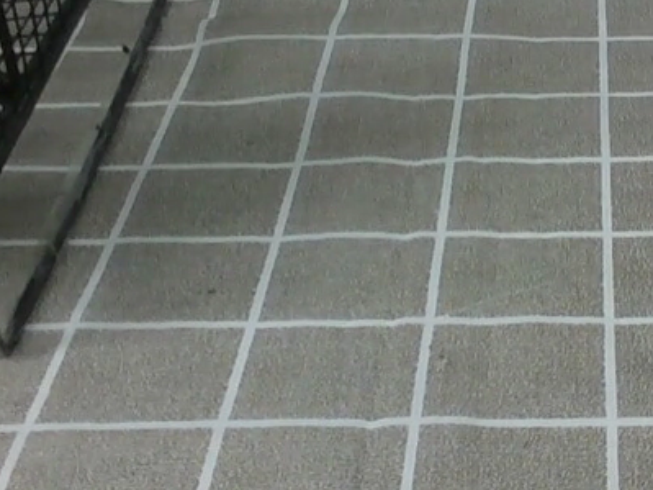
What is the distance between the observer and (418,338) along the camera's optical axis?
39.4 cm

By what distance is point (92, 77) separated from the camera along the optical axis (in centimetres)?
52.4

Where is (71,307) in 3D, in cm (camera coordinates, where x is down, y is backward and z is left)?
(1.7, -42.0, 7.0)

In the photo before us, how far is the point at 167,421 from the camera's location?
37.7 cm

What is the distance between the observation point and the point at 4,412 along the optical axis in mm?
387

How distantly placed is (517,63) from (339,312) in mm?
141

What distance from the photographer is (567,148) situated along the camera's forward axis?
46.1 cm

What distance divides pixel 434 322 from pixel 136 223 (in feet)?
0.34

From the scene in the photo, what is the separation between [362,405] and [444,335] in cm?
3.3

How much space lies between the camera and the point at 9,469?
370 mm

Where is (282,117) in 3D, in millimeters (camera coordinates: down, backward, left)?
(-42, -492, 14)

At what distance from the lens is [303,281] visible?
41.9 centimetres

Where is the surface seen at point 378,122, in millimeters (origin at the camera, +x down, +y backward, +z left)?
(-40, -484, -17)

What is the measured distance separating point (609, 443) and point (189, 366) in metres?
0.11

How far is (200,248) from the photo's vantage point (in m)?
0.44

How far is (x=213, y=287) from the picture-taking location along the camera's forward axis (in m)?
0.42
